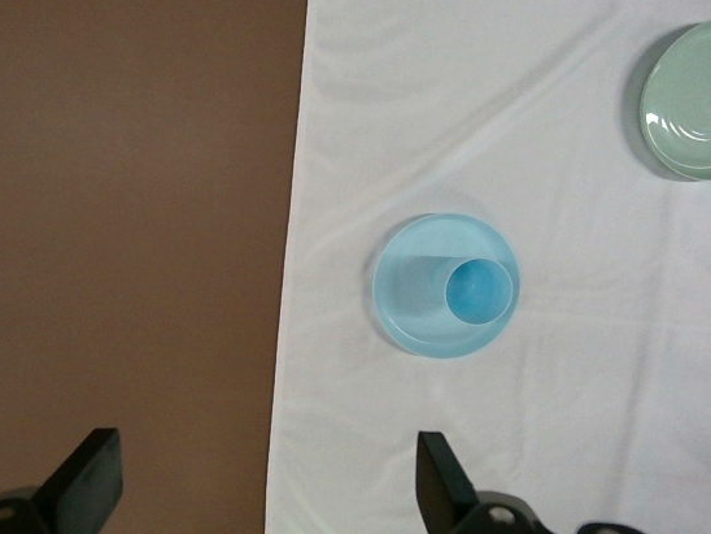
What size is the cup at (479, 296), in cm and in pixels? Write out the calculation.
Actual size ≈ 7.6 cm
Endpoints: (479, 259), (479, 324)
Size in pixels = 324 - 259 = 65 px
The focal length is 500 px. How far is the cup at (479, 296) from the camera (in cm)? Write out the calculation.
Distance from the camera = focal length × actual size / size in pixels = 500 × 7.6 / 65 = 58.5 cm
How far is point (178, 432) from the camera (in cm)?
67.2
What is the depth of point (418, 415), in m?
0.670
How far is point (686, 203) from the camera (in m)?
0.630
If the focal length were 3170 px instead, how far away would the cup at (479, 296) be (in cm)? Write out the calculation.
Distance from the camera = focal length × actual size / size in pixels = 3170 × 7.6 / 65 = 370.6 cm
